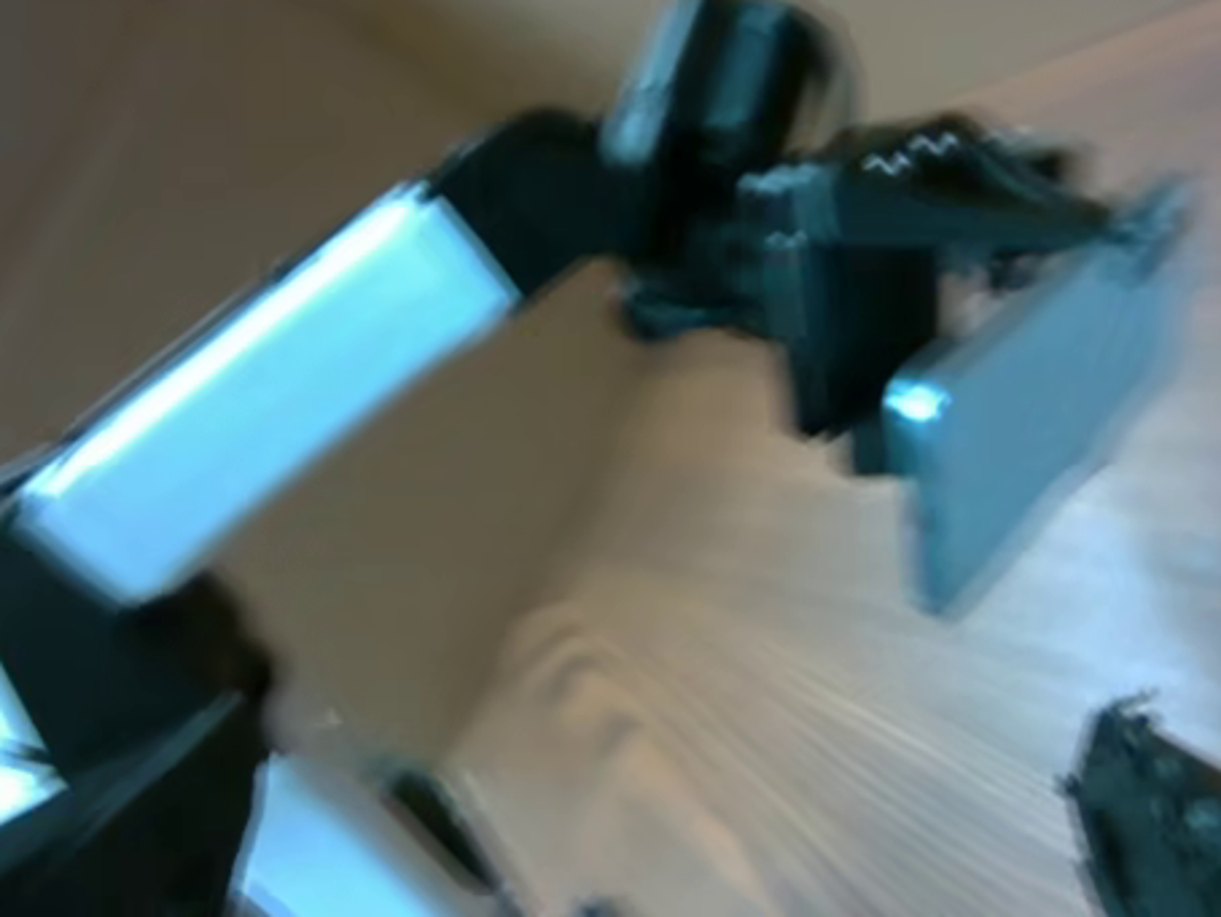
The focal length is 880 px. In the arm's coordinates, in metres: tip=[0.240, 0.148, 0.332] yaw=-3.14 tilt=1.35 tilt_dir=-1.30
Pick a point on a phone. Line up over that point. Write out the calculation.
Phone: at (1009, 404)
Spot straight below the gripper: right of the image
Gap right in the image ≈ 0.014 m (as if seen from straight overhead; perspective puts the point's pixel left of the landing spot)
Gap up in the image ≈ 0.112 m
Image right, in the arm's axes = (cos(yaw), sin(yaw)) = (cos(-3.14), sin(-3.14)) = (-1.000, -0.002)
Image up, in the arm's axes = (-sin(yaw), cos(yaw)) = (0.002, -1.000)
Move = gap right × image right + gap up × image up = 0.014 × (-1.000, -0.002) + 0.112 × (0.002, -1.000) = (-0.014, -0.112) m
Target = tip + move = (0.240, 0.148) + (-0.014, -0.112) = (0.226, 0.036) m
Length of the move = √((-0.014)² + (-0.112)²) = 0.113 m
Lined up before moving (within 0.02 m)? 0.113 ≥ 0.02, so no
